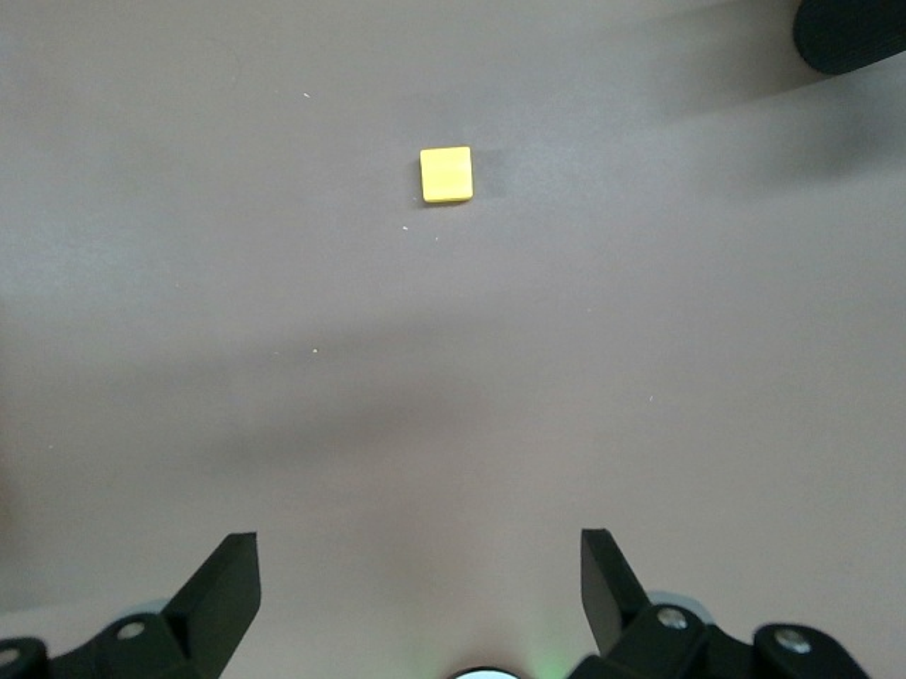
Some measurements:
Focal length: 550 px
[request] Would the hand remain short of the yellow block at (445, 169) following a 0.7m forward move along its axis?
[reply] No
[request] Check the wrist cam and decide if the hand goes up or down to aim at the yellow block at (445, 169).
[reply] Up
[request] Compute the lateral displacement of the yellow block at (445, 169) from the center of the fingertips. Give it in m.
[reply] 0.003m to the right
